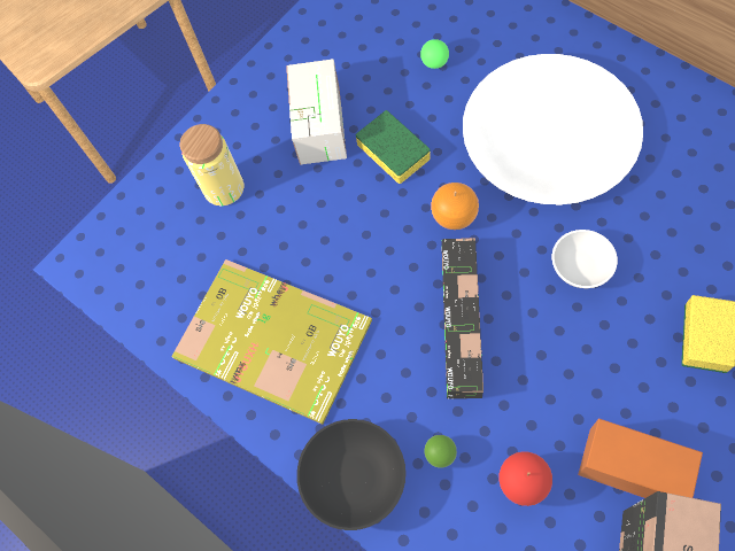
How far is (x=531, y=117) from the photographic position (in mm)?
1184

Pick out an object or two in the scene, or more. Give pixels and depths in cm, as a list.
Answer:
- box (316, 111): 113.8 cm
- block (639, 462): 92.5 cm
- sponge (709, 334): 100.5 cm

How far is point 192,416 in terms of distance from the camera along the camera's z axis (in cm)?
197.3

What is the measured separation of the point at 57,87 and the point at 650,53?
1.809 metres

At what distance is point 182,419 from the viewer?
1.971 meters

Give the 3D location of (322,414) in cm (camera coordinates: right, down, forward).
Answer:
(-5.8, 17.9, 103.2)

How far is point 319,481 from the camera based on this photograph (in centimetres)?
100.0

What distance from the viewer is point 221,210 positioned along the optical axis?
1.172m

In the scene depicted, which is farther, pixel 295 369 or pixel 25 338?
pixel 25 338

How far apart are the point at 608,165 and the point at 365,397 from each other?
0.471 meters

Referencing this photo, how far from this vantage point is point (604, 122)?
1.168 metres

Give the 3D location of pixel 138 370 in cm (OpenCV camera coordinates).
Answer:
(-57.7, 23.9, 203.1)

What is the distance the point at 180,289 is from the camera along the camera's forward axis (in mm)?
1128

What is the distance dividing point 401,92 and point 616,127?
1.050 ft

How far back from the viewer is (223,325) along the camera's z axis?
42.97 inches

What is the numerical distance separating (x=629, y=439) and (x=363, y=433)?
31.8 cm

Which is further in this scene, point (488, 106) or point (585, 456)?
point (488, 106)

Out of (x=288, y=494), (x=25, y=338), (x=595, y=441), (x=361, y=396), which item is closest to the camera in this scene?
(x=595, y=441)
